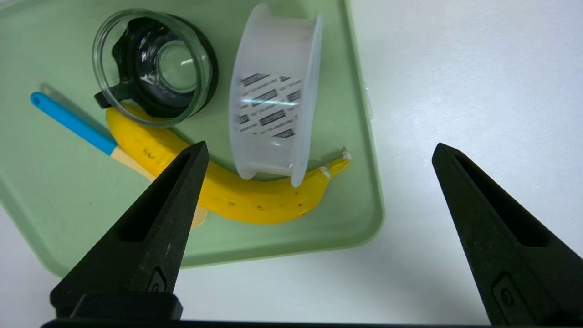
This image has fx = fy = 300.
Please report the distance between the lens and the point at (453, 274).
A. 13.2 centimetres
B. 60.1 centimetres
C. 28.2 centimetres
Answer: C
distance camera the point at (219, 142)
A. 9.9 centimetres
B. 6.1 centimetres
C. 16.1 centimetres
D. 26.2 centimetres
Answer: D
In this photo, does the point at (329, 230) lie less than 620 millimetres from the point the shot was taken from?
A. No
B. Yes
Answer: B
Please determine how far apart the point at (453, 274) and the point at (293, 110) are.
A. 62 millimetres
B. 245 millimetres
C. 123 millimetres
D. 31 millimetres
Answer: B
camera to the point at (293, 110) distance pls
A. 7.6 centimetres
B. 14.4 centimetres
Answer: B
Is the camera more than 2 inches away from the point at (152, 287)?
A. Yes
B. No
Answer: A
